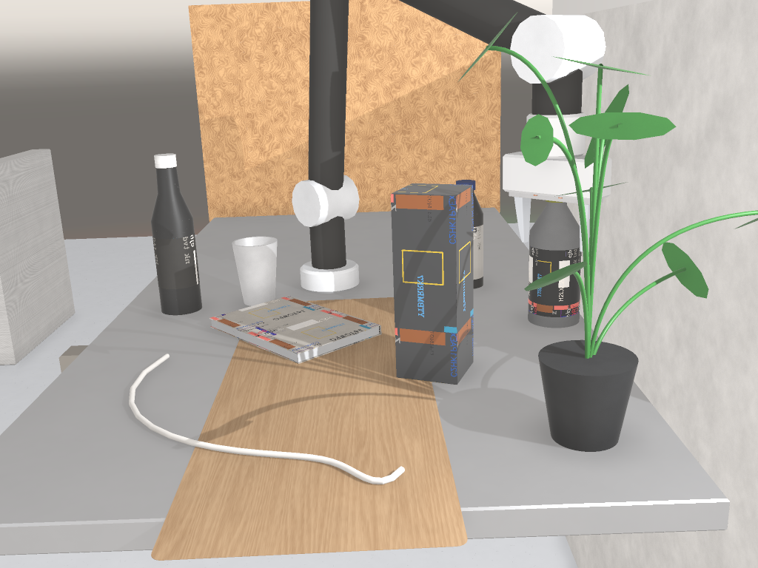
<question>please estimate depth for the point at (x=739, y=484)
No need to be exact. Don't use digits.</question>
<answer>ninety-seven centimetres</answer>
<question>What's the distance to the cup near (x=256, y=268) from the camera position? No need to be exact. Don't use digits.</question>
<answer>one hundred sixteen centimetres</answer>
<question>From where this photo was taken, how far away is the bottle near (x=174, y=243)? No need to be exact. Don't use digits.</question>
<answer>one hundred twelve centimetres</answer>
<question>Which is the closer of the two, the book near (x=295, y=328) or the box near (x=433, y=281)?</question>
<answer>the box</answer>
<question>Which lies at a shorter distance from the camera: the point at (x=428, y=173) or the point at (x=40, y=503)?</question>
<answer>the point at (x=40, y=503)</answer>
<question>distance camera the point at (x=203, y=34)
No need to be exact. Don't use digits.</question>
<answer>one hundred seventy-five centimetres</answer>
